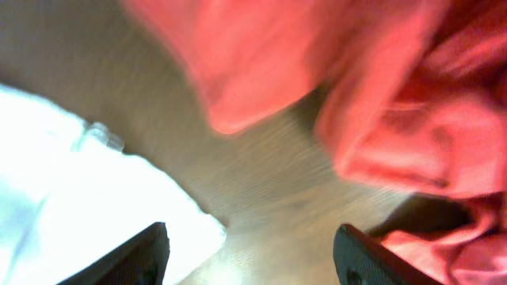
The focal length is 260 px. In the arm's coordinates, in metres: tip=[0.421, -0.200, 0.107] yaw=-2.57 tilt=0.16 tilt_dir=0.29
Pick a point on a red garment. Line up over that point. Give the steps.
Red garment: at (409, 55)
Spot straight below the gripper: (274, 132)
Offset right in the image: about 0.057 m
Offset up in the image: about 0.062 m
Image right, in the arm's axes = (cos(yaw), sin(yaw)) = (cos(-2.57), sin(-2.57)) = (-0.841, -0.541)
Image up, in the arm's axes = (-sin(yaw), cos(yaw)) = (0.541, -0.841)
Move = offset right * image right + offset up * image up = 0.057 * (-0.841, -0.541) + 0.062 * (0.541, -0.841) = (-0.014, -0.083) m
Target = tip + move = (0.421, -0.200) + (-0.014, -0.083) = (0.407, -0.283) m
Distance to move = sqrt((-0.014)^2 + (-0.083)^2) = 0.084 m
Already lined up (within 0.02 m)? 0.084 >= 0.02, so no
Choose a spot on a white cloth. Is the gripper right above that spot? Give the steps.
White cloth: at (74, 185)
Spot straight below the gripper: (274, 132)
Offset right in the image: about -0.199 m
Offset up in the image: about -0.071 m
Image right, in the arm's axes = (cos(yaw), sin(yaw)) = (cos(-2.57), sin(-2.57)) = (-0.841, -0.541)
Image up, in the arm's axes = (-sin(yaw), cos(yaw)) = (0.541, -0.841)
Move = offset right * image right + offset up * image up = -0.199 * (-0.841, -0.541) + (-0.071) * (0.541, -0.841) = (0.129, 0.167) m
Target = tip + move = (0.421, -0.200) + (0.129, 0.167) = (0.550, -0.033) m
Distance to move = sqrt(0.129^2 + 0.167^2) = 0.211 m
Lined up (within 0.02 m)? 0.211 >= 0.02, so no
